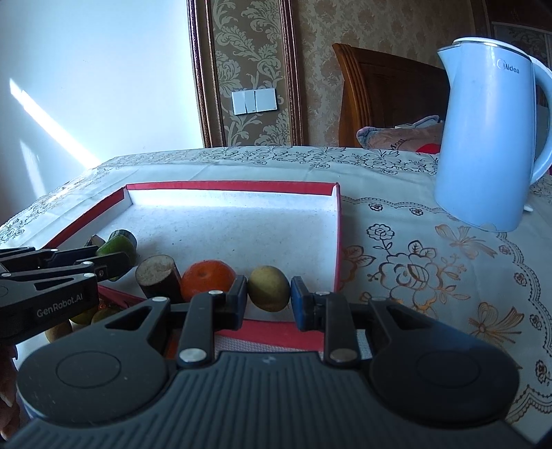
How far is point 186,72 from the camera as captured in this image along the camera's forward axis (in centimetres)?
80.2

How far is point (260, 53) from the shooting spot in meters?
0.837

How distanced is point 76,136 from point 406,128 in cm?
142.4

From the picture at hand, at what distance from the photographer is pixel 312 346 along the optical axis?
13.1 cm

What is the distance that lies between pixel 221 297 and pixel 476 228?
0.995ft

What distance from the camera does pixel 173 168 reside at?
0.515 metres

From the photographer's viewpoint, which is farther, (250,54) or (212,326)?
(250,54)

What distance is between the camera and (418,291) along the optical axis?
176 mm

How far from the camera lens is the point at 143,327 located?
0.065 metres

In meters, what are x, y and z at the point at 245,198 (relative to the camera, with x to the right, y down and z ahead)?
(-0.027, -0.025, 0.317)

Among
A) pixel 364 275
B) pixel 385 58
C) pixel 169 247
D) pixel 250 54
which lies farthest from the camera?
pixel 385 58

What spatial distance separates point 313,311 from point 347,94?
45.31 inches

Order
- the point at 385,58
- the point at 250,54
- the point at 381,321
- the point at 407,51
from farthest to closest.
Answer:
the point at 407,51 > the point at 385,58 > the point at 250,54 > the point at 381,321

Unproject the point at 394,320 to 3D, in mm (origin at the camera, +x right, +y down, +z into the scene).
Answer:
(42, 34, 73)

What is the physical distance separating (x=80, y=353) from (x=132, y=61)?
1.008 m

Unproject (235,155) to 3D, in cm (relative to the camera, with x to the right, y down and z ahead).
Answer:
(-7.3, -14.3, 56.6)

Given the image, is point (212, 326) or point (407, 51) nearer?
point (212, 326)

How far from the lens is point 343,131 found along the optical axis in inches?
44.26

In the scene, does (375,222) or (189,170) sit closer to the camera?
(375,222)

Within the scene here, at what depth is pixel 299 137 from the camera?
1.056m

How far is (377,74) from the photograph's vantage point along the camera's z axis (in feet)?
3.351

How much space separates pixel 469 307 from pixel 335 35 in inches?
49.09

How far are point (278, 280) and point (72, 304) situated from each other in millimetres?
116
